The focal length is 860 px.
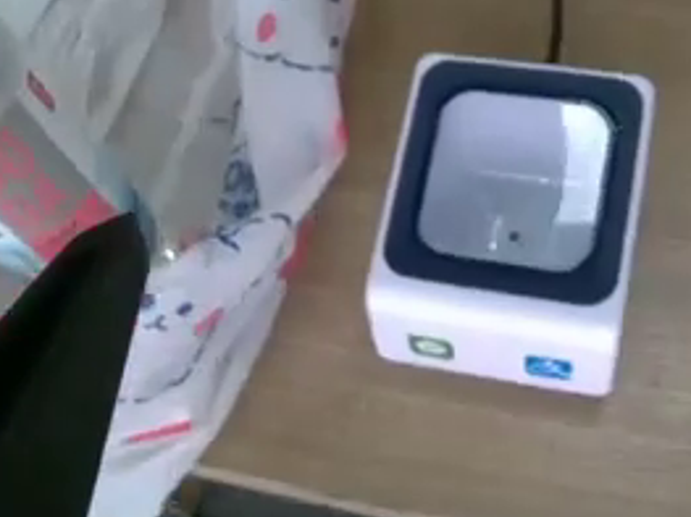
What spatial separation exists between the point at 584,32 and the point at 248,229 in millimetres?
220

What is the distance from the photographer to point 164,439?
0.336m

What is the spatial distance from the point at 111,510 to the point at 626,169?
0.243m

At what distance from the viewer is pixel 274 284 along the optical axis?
0.350 metres

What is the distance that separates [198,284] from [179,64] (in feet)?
0.635

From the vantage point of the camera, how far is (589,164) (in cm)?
32.2

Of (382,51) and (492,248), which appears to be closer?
(492,248)

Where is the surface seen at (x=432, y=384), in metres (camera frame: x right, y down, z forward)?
(0.037, 0.053, 0.357)

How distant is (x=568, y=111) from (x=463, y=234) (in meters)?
0.065

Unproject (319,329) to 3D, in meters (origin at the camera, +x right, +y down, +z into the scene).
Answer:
(-0.011, 0.031, 0.377)

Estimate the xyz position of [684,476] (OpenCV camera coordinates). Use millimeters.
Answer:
(133, 85, 324)

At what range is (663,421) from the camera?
0.335 meters

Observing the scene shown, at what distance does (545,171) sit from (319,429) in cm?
14.0

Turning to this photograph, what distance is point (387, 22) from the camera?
0.450m

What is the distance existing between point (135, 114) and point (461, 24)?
0.171 m

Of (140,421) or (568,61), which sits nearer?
(140,421)

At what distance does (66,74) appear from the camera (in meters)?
0.451

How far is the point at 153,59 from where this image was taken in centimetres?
45.7

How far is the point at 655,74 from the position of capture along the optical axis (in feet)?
1.345

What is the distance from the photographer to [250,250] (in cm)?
30.7

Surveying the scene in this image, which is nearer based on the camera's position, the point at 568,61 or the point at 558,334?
the point at 558,334
